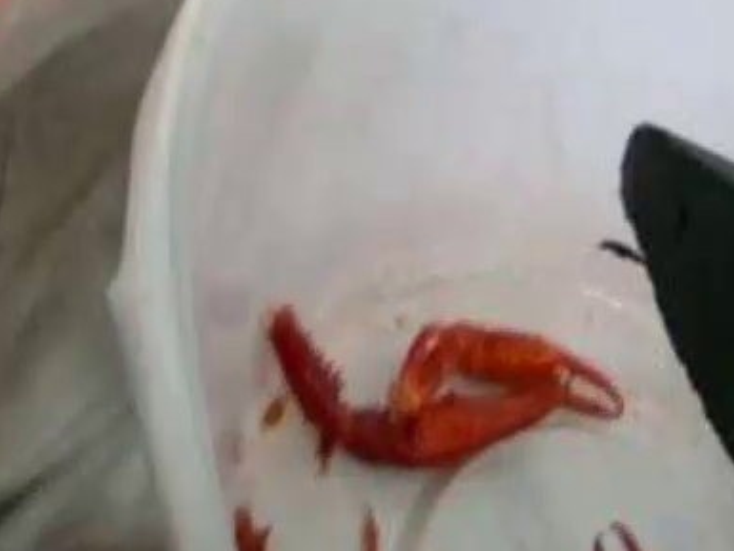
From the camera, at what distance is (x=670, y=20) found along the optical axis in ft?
0.737

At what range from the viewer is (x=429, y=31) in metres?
0.207

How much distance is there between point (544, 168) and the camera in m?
0.240

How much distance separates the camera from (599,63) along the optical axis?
0.744 ft
